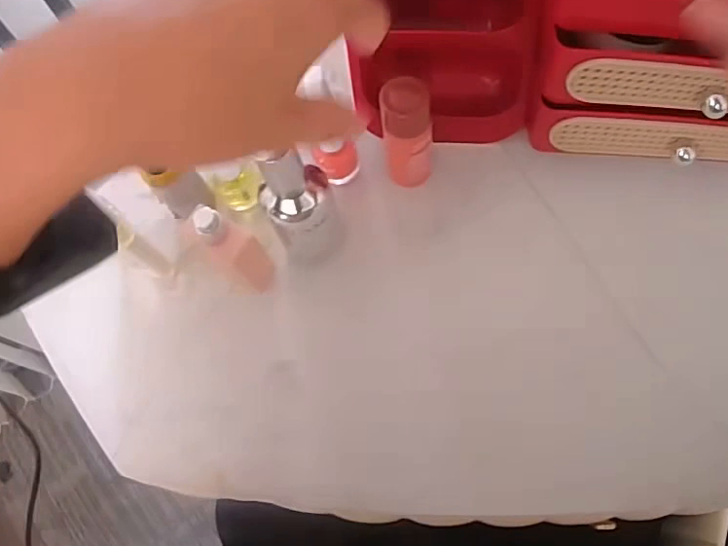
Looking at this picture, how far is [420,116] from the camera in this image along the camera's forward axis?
35.5 centimetres

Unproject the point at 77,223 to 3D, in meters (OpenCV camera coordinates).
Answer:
(-0.111, -0.018, 0.212)

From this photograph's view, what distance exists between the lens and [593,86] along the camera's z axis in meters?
0.325

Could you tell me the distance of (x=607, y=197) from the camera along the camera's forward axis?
408mm

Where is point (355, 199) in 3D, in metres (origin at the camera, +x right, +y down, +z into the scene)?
(-0.006, -0.053, 0.431)

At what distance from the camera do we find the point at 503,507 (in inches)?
15.24

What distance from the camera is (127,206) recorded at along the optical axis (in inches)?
16.31

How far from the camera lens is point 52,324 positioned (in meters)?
0.421

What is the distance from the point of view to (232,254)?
14.32 inches

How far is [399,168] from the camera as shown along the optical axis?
1.333 feet

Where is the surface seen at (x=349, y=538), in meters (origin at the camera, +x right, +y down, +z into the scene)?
(-0.009, 0.264, 0.551)

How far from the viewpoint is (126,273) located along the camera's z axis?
42.7 cm
